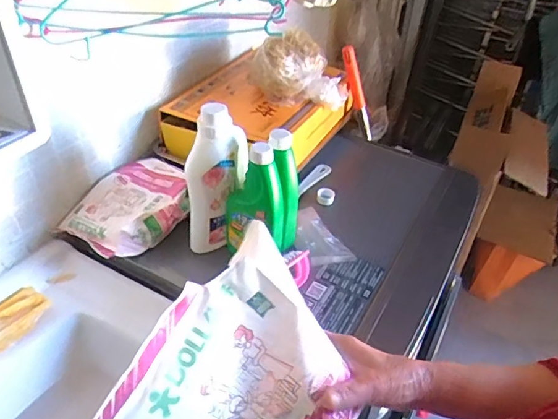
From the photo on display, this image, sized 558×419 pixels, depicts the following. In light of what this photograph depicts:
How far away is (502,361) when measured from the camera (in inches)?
73.18

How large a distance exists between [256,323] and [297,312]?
0.035 m

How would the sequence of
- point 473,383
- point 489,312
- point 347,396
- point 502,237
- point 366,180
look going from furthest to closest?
1. point 489,312
2. point 502,237
3. point 366,180
4. point 473,383
5. point 347,396

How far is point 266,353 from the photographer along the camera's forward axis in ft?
1.253

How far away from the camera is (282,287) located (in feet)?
1.244

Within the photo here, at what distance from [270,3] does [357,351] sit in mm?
546

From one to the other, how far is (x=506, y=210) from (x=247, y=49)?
115.1 centimetres

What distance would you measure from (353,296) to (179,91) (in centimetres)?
53.8

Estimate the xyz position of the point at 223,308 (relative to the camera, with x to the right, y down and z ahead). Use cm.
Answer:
(-4.3, 7.7, 36.3)

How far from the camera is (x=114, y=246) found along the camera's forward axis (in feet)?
2.455

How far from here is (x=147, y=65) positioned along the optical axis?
2.941 feet

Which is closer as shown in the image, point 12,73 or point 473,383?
point 473,383

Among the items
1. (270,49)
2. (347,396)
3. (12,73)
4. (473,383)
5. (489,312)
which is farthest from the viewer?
(489,312)

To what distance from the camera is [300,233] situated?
2.712 feet

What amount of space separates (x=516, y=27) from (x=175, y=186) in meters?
1.930

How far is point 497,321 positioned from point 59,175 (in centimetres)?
176.6

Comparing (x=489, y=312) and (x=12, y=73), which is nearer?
(x=12, y=73)

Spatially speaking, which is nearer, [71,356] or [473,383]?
[473,383]

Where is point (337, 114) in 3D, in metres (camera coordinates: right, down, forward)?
(0.138, -0.222, 1.096)

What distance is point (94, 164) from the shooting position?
85.0cm

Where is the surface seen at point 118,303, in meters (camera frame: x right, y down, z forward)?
(-0.260, 0.153, 0.773)

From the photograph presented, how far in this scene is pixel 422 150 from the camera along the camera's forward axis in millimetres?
2197

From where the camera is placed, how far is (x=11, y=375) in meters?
0.701
